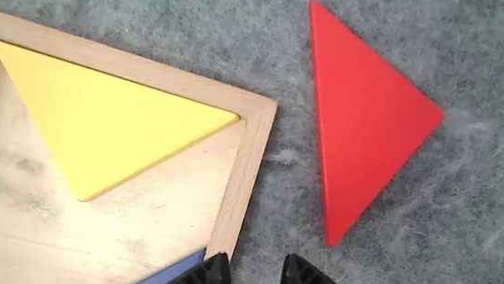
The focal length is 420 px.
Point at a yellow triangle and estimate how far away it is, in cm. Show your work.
Pixel: (108, 128)
Endpoints: (78, 198), (115, 78)
Size in pixels = √((115 − 78)² + (198 − 78)²) = 126 px
Real size ≈ 4.9 cm
Depth = focal length × real size / size in pixels = 420 × 4.9 / 126 = 16.3 cm
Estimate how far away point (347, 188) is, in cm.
16.3
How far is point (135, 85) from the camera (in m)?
0.16
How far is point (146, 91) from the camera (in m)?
0.16
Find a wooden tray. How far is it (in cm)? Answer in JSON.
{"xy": [45, 253], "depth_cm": 16.8}
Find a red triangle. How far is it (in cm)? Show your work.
Pixel: (375, 119)
Endpoints: (318, 123), (442, 114)
Size in pixels = √((442 − 318)² + (123 − 114)²) = 124 px
Real size ≈ 4.8 cm
Depth = focal length × real size / size in pixels = 420 × 4.8 / 124 = 16.3 cm
